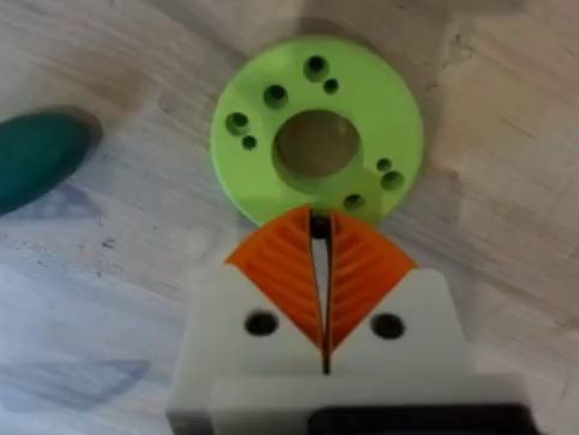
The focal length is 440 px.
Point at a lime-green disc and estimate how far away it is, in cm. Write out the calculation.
Pixel: (325, 73)
Edge pixels: (211, 129), (422, 129)
Size in the image = 422 - 211 = 211 px
Physical size ~ 8.5 cm
Distance = focal length * physical size / size in the image = 440 * 8.5 / 211 = 17.7 cm
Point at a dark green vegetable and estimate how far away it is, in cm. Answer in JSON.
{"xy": [22, 156], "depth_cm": 17.8}
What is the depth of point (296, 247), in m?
0.174
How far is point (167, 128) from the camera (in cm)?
19.7
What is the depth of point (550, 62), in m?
0.185
